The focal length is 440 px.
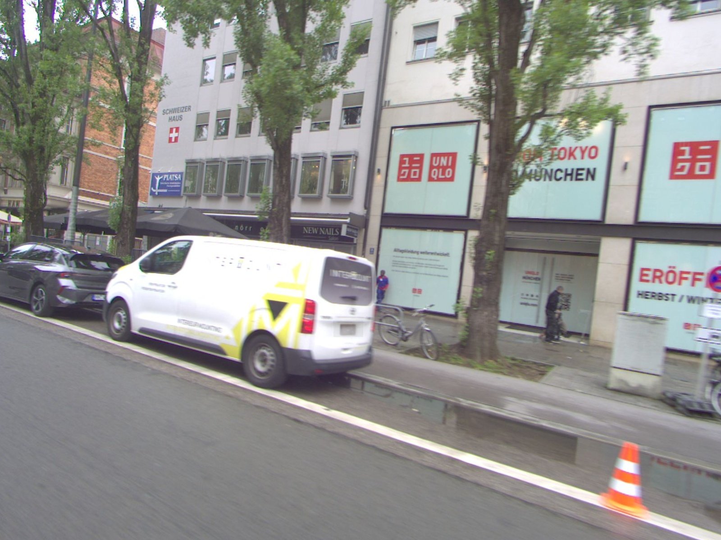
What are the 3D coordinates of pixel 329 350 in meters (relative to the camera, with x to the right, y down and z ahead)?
(-0.41, 1.00, 5.71)

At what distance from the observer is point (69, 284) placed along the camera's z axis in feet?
27.9

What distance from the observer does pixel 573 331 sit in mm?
16873

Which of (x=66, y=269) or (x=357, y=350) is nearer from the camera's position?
(x=357, y=350)

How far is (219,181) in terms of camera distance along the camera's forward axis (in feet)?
78.8

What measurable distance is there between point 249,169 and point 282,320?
19.2 meters

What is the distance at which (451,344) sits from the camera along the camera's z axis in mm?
11427

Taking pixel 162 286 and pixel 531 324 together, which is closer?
pixel 162 286

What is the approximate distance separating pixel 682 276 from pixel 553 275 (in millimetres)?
4393

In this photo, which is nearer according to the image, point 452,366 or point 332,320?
point 332,320

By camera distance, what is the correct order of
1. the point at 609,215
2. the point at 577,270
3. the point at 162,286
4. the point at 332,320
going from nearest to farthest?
the point at 332,320 < the point at 162,286 < the point at 609,215 < the point at 577,270

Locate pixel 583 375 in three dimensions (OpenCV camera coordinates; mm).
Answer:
(4572, 2087, 9141)

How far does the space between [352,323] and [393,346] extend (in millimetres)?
4178

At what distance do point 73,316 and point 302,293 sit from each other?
674 cm

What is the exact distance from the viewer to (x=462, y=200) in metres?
17.3

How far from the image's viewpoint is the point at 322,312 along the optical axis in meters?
5.60

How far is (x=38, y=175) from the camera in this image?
2004 centimetres

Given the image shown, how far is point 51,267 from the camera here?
27.9 feet

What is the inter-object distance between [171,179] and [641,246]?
78.6ft

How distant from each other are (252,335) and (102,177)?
33724 millimetres

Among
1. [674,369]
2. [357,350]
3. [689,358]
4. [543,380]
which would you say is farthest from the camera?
[689,358]

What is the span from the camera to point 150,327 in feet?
22.6

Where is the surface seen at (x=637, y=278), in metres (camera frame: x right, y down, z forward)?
(8.77, 0.26, 14.17)
